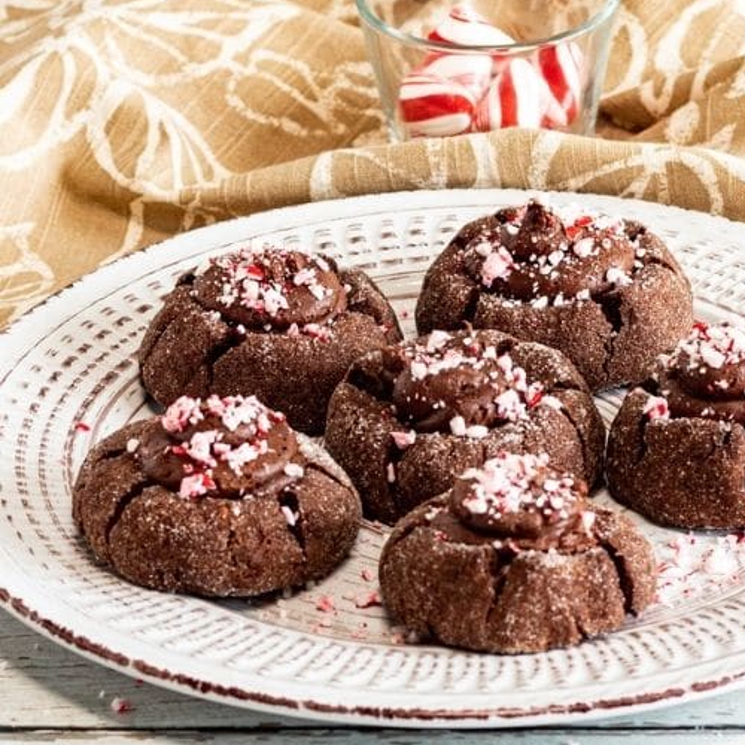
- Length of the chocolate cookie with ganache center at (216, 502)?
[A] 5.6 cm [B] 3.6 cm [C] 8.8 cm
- A
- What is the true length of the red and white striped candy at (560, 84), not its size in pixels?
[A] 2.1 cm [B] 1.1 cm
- A
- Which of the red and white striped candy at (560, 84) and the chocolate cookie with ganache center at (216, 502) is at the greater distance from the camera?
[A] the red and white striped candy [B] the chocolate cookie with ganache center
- A
